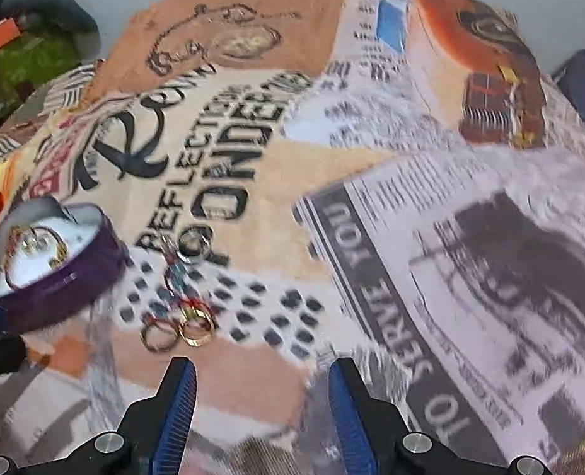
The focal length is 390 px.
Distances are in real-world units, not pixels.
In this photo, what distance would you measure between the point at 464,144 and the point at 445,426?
231 mm

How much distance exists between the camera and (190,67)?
22.39 inches

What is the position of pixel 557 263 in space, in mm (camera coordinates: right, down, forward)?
(153, 11, 186)

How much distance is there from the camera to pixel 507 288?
0.641 feet

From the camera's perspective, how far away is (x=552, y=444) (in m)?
0.111

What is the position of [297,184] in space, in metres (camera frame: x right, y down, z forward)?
(0.003, -0.036, 0.261)

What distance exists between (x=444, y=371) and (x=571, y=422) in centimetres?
7.1

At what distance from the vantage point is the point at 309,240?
0.796ft

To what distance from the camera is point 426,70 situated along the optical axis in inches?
19.49

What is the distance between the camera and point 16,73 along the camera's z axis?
3.964 feet

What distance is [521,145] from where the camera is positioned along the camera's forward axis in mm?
347

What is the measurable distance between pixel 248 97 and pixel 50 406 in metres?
0.294

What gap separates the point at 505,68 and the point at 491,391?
0.528 meters

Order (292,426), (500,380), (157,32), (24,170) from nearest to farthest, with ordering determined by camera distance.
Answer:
(500,380), (292,426), (24,170), (157,32)

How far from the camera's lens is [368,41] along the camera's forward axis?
0.556 m

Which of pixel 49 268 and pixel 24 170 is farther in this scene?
pixel 24 170

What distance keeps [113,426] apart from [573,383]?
22.0 centimetres

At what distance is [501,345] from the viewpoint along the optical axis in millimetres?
166

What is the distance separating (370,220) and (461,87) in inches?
13.37

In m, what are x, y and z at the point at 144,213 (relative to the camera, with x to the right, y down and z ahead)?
(-0.109, -0.019, 0.274)

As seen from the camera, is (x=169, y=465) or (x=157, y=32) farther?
(x=157, y=32)

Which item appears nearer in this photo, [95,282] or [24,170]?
[95,282]

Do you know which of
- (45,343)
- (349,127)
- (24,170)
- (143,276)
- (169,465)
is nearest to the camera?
(169,465)
